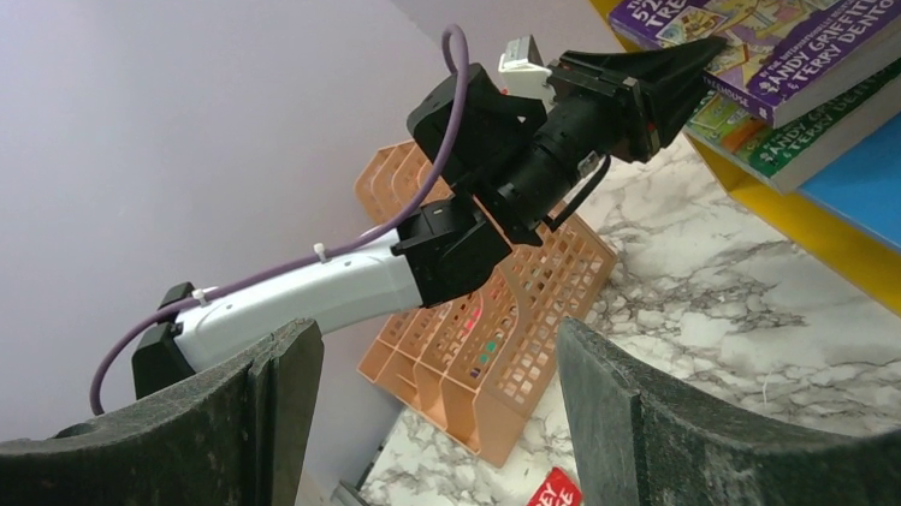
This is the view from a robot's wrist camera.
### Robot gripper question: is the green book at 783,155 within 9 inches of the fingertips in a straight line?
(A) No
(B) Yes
A

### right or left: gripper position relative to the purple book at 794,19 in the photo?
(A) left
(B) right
A

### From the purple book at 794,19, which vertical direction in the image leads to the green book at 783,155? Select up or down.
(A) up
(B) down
B

